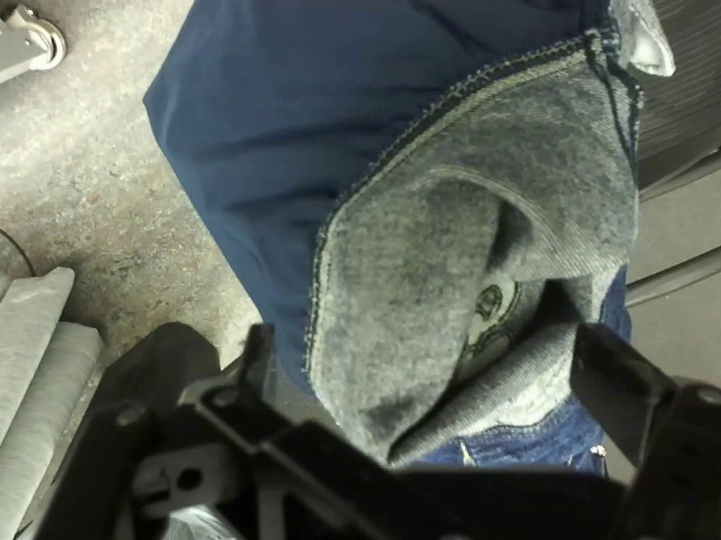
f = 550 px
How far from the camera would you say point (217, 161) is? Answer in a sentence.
Seen from the camera, point (217, 161) lies at a depth of 246 mm.
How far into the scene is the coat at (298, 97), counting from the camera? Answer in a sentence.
The distance from the camera to the coat at (298, 97) is 213 mm.
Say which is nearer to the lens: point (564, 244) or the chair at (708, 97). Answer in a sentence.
Of the chair at (708, 97) and point (564, 244), the one nearer the lens is point (564, 244).
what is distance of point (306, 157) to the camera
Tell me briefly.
The camera's distance to point (306, 157) comes out to 211 mm.
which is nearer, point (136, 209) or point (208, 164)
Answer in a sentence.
Weighing point (136, 209) against point (208, 164) for camera distance, the nearer is point (208, 164).
